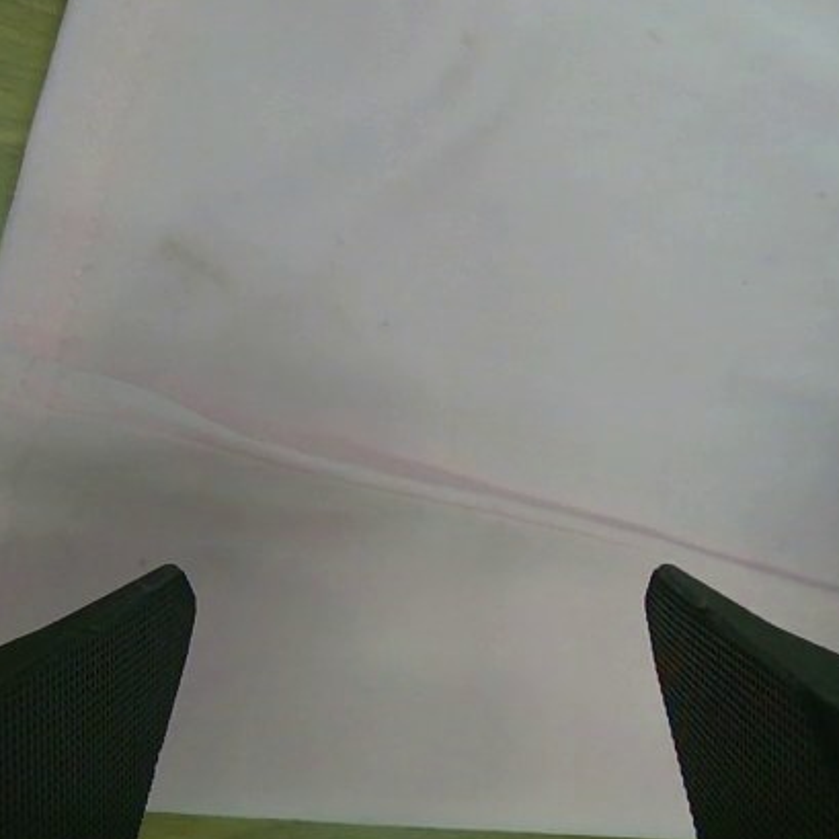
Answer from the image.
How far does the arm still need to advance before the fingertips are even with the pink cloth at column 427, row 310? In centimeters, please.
The approach depth from the fingertips to the pink cloth at column 427, row 310 is about 8.9 centimeters.
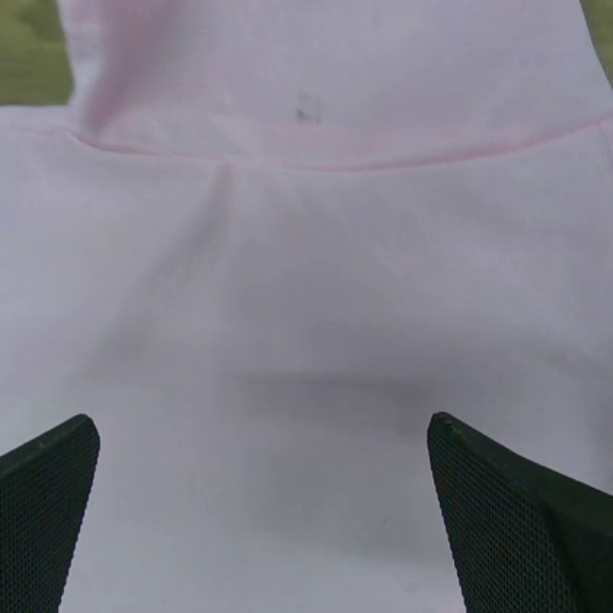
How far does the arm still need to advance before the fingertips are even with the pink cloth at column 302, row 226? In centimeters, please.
The approach depth from the fingertips to the pink cloth at column 302, row 226 is about 8.2 centimeters.
